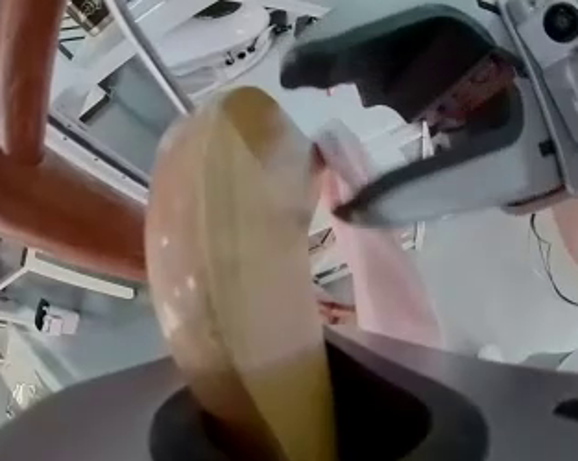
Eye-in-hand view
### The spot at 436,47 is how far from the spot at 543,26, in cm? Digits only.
4.7

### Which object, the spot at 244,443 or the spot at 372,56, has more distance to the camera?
spot at 372,56

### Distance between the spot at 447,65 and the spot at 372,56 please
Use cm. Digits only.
3.8

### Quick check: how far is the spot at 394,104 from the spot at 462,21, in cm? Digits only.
5.3

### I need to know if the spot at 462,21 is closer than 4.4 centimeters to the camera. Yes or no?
no

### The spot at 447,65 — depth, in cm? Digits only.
9.7

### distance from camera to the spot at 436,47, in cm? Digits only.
9.3

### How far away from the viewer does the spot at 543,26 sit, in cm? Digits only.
6.8

